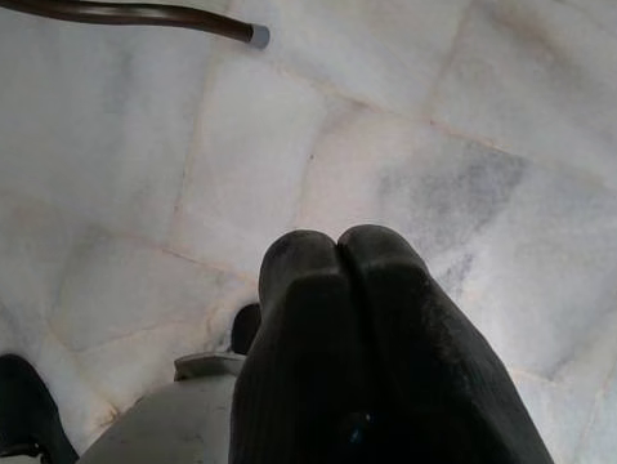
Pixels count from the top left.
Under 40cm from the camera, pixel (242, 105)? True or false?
False

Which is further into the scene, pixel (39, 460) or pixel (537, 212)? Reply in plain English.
Looks like pixel (537, 212).

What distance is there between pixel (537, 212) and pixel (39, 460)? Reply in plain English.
I'd say 64.2cm.

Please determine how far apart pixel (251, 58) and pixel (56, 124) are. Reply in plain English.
roughly 25.0cm

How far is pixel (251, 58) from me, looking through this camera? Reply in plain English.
The camera is 63.4cm from pixel (251, 58).

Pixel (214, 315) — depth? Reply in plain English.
It's roughly 62.5cm from the lens.

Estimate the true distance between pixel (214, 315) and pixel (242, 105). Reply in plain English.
~25.6cm

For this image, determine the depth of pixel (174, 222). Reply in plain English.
It's 62.4cm away.

